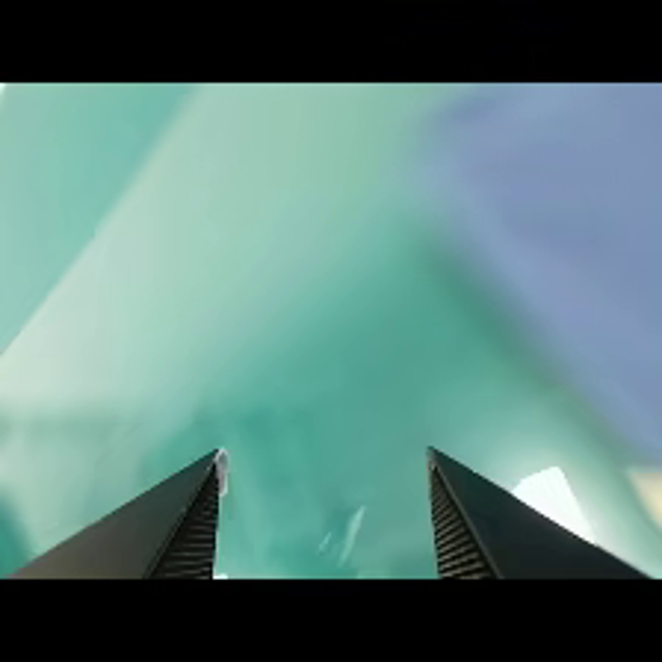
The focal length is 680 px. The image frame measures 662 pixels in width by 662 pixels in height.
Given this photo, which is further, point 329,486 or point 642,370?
point 329,486

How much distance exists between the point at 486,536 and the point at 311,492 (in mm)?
403

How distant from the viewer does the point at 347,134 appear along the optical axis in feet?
1.620

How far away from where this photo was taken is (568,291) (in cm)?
39.6

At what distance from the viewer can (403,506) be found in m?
0.478

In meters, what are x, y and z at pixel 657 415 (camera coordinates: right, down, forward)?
(0.200, 0.026, 0.368)

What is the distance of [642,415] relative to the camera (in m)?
0.372

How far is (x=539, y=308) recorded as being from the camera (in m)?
0.407

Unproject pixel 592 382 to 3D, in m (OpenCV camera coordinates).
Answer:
(0.175, 0.009, 0.388)

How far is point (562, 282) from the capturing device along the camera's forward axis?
1.307 ft

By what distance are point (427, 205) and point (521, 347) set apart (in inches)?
4.54

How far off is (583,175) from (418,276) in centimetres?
11.7

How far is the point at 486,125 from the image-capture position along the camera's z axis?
16.92 inches

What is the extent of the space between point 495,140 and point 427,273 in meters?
0.092

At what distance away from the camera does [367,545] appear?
1.642ft

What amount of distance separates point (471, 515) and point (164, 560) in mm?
61

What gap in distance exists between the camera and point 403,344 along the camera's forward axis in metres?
0.468

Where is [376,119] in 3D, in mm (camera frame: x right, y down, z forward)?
(63, -175, 478)

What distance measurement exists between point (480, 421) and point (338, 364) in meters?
0.117
